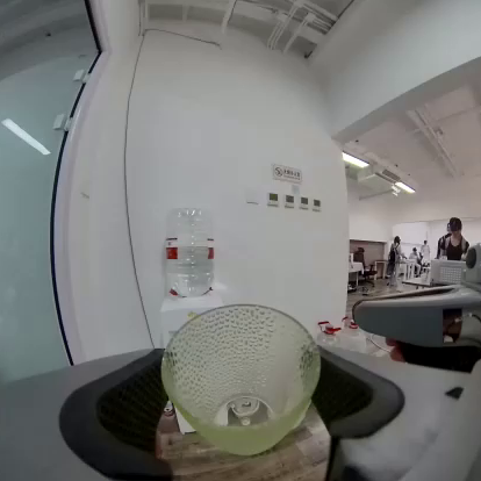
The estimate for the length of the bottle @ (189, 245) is 43.7 centimetres.
